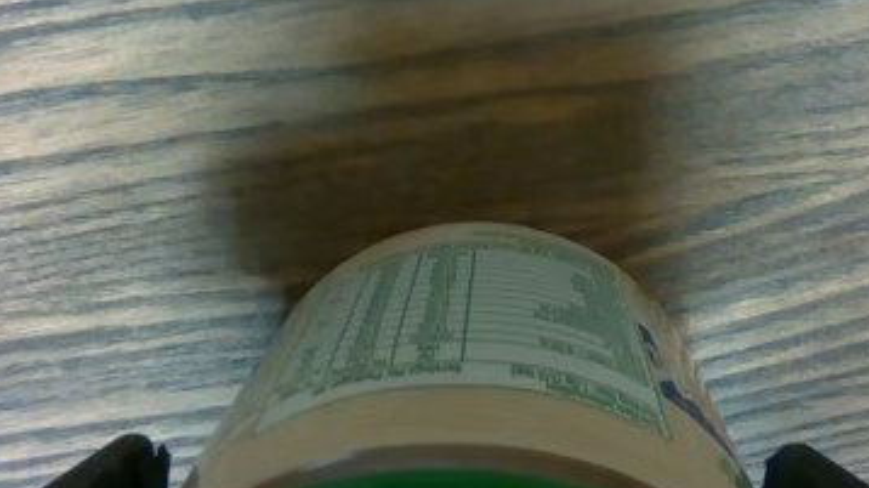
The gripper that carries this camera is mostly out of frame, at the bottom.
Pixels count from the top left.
end-effector offset to the green-lidded jar near [469, 474] (cm; positive means right and down and forward)	[-0.1, -2.6, -2.5]
